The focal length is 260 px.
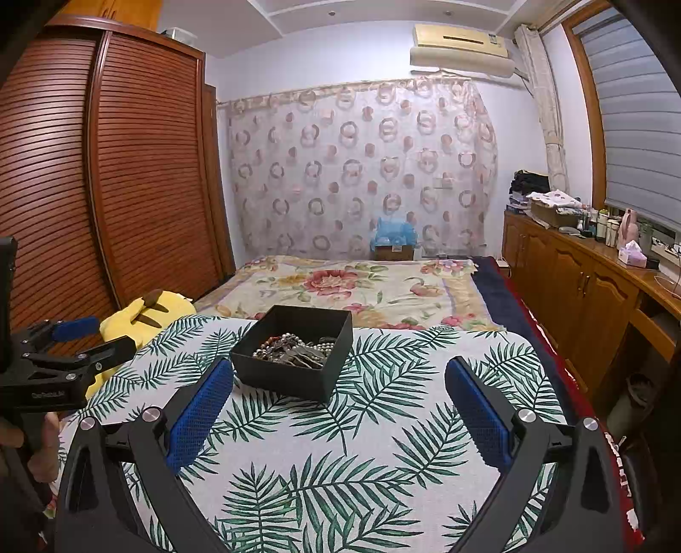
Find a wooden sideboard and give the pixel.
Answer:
(587, 281)

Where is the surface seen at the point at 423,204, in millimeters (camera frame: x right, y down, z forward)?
(693, -675, 2004)

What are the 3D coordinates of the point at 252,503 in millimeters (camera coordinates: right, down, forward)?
(-81, 202, 172)

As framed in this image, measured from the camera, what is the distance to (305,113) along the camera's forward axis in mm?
1836

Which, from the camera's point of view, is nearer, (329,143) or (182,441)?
(182,441)

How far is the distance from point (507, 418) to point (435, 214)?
7.123 ft

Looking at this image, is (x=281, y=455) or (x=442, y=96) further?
(x=442, y=96)

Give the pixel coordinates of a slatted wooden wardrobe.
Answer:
(107, 192)

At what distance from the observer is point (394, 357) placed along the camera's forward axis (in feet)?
1.166

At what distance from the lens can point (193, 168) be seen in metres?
1.123

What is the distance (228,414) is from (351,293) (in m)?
0.951

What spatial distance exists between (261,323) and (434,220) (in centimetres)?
197.5

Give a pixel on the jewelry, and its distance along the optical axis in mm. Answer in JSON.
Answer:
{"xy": [294, 349], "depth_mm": 354}

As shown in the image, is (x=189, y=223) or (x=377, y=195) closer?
(x=189, y=223)

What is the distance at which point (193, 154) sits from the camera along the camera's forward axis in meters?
1.106

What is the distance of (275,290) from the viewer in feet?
4.136

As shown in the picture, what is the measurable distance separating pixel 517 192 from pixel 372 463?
7.290 feet

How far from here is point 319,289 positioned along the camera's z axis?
1.253 metres

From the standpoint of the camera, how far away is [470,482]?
171 millimetres

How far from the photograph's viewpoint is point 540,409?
0.220m
